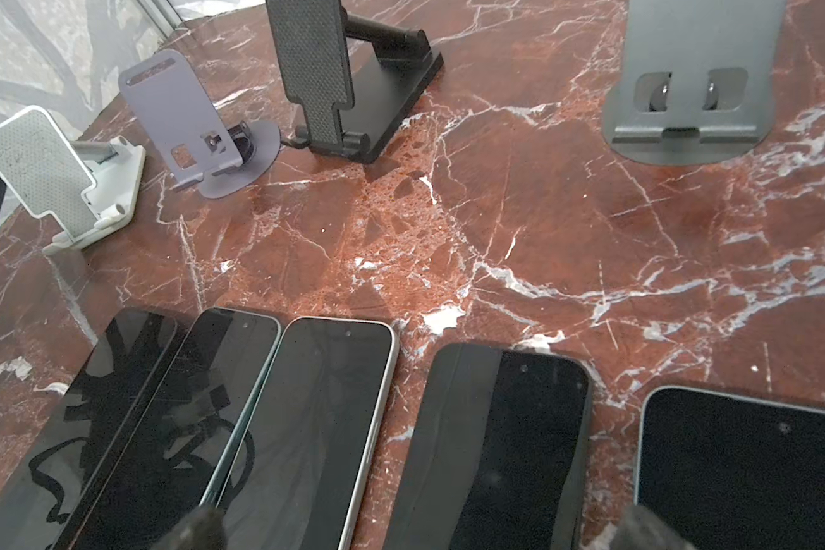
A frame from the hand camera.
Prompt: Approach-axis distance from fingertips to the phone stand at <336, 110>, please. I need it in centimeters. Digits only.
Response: 24.8

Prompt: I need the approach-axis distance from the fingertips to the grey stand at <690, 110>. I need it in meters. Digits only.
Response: 0.148

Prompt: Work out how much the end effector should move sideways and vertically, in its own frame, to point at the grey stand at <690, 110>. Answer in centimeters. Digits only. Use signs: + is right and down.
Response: [13.1, -6.5]

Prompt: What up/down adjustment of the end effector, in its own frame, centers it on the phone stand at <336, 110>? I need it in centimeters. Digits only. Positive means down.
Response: -5.4

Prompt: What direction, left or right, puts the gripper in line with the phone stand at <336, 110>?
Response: left

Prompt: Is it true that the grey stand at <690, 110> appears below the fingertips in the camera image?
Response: no

